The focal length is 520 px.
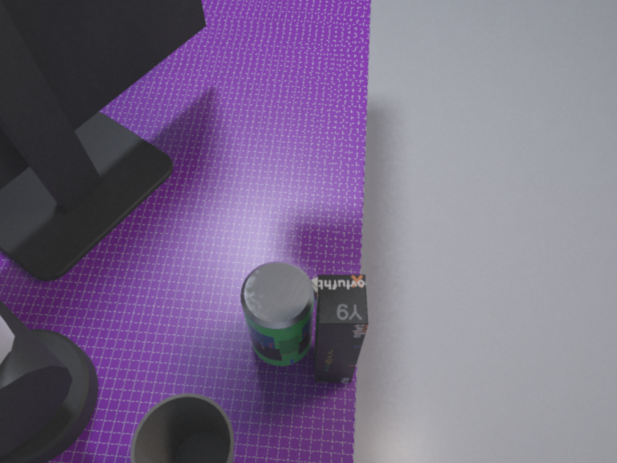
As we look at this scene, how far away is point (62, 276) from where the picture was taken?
606 mm

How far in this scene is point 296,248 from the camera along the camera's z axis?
627mm

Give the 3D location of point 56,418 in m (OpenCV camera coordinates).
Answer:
(-0.238, 0.177, 0.493)

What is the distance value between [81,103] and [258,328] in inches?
13.59

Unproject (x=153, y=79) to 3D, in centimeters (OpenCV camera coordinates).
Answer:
(-23.0, -22.5, 76.9)

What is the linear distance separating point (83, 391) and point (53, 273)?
15.8 cm

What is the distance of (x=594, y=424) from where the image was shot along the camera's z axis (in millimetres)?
1391

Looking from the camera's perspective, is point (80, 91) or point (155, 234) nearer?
point (80, 91)

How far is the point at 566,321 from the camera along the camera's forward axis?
153.7 centimetres

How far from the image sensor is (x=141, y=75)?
2.147ft

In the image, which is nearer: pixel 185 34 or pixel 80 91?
pixel 80 91

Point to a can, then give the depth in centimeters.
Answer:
[279, 312], 45.6 centimeters

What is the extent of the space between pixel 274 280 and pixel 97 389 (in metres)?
0.229

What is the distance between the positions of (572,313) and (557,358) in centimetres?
15.6

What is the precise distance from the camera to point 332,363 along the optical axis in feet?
1.590

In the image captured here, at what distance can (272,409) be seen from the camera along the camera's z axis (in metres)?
0.532

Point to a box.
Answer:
(339, 326)

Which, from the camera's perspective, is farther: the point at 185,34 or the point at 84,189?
the point at 185,34

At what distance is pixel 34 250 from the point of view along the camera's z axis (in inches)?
24.10
